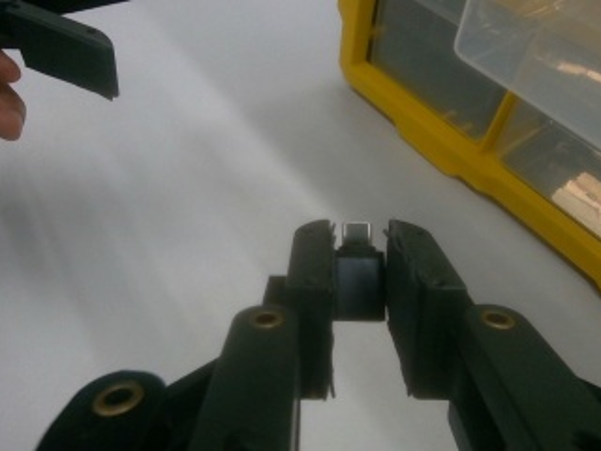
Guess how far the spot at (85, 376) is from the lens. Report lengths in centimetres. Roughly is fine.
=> 19 cm
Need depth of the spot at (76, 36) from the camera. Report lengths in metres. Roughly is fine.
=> 0.16 m
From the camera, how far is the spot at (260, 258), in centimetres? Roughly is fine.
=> 24 cm
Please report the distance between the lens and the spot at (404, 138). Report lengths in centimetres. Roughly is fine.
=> 30 cm
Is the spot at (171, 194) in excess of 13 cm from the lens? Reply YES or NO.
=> YES
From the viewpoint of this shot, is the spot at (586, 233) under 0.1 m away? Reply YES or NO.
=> NO
